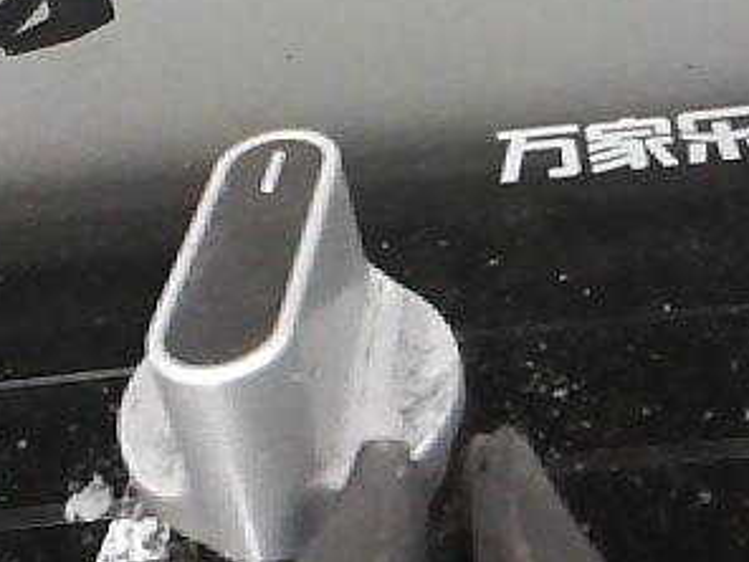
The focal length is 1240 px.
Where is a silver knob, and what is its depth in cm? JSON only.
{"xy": [272, 340], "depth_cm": 12.7}
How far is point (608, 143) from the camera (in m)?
0.23
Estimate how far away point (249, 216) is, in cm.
14.4
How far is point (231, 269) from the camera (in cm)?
13.6
